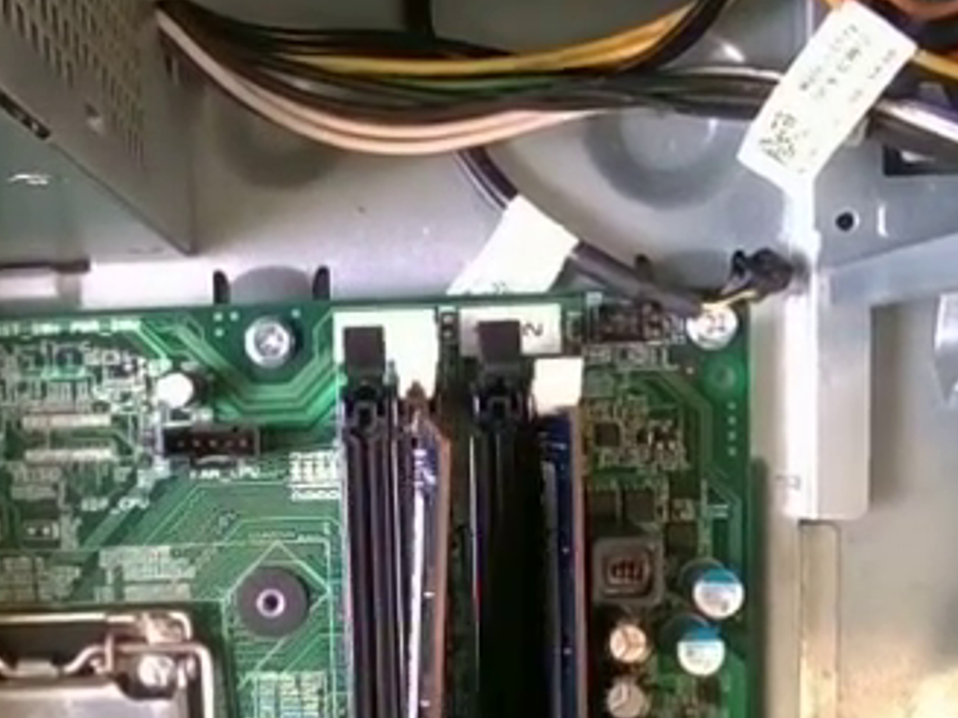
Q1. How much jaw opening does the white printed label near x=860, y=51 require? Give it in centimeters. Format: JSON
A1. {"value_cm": 1.3}

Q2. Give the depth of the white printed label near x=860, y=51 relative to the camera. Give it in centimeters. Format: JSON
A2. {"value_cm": 15.6}

